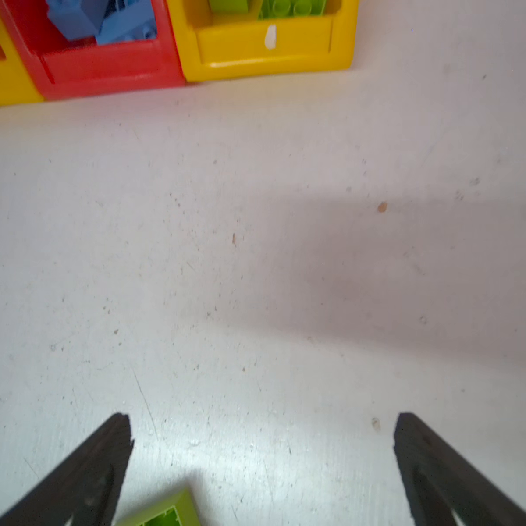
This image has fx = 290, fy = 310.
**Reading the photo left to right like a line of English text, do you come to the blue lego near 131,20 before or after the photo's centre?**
Before

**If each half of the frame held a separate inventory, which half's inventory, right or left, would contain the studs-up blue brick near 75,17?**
Left

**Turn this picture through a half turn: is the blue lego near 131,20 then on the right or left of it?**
Right

